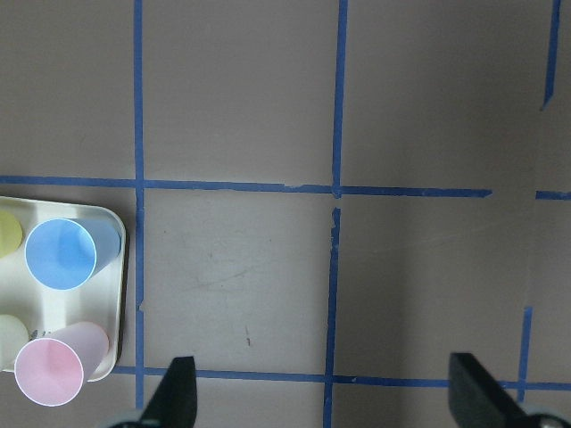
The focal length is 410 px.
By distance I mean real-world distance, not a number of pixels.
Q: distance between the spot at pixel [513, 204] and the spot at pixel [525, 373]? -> 21.3 centimetres or so.
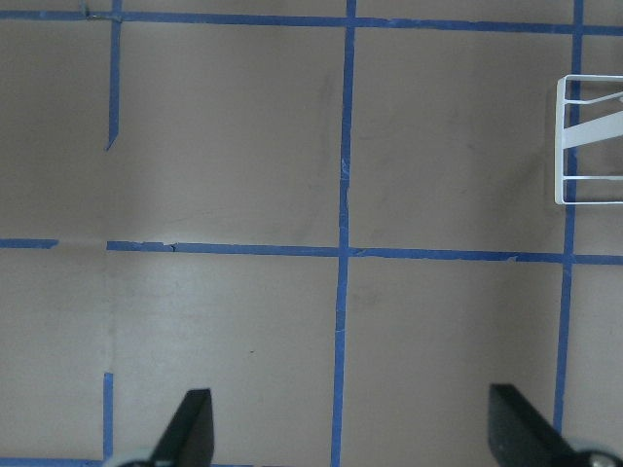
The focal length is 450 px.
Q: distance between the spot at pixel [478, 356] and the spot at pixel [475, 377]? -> 2.3 centimetres or so.
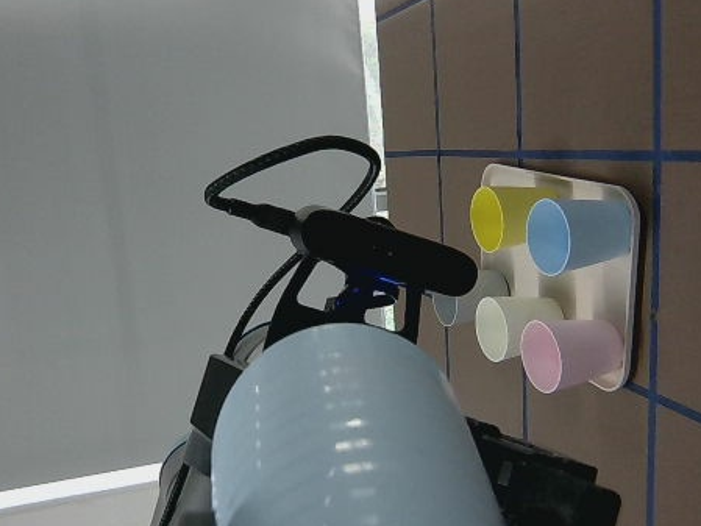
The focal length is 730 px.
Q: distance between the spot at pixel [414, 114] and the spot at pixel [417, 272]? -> 92.0 centimetres or so.
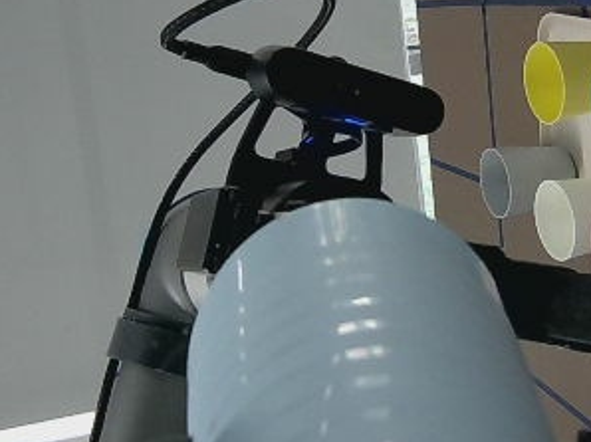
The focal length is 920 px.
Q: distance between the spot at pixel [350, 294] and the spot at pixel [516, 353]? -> 3.1 centimetres or so.
